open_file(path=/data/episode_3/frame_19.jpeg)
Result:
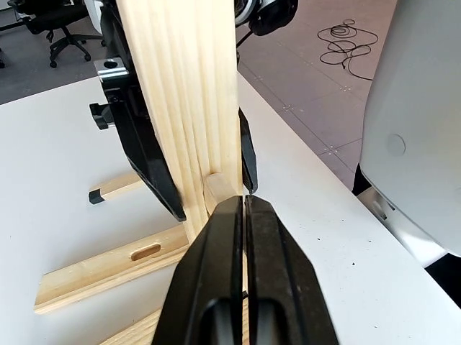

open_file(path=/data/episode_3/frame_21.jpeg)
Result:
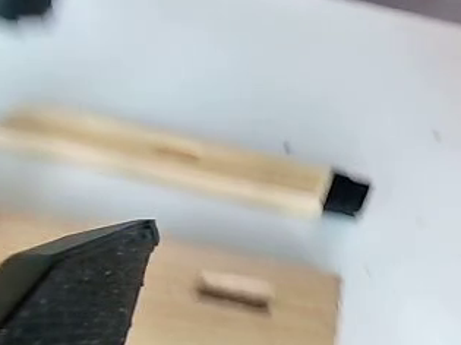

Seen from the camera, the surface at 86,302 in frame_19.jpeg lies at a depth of nine inches.
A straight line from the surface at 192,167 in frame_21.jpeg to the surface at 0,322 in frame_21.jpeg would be nine inches long.
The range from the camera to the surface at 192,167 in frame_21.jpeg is eleven inches.
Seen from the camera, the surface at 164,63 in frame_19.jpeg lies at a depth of three inches.
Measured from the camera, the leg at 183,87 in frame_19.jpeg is four inches away.
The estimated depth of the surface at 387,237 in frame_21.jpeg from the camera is eleven inches.
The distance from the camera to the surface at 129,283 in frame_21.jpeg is four inches.
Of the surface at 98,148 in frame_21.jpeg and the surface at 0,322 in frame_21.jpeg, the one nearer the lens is the surface at 0,322 in frame_21.jpeg.
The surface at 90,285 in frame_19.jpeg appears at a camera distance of eight inches.
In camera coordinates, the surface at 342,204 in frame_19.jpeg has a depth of eleven inches.
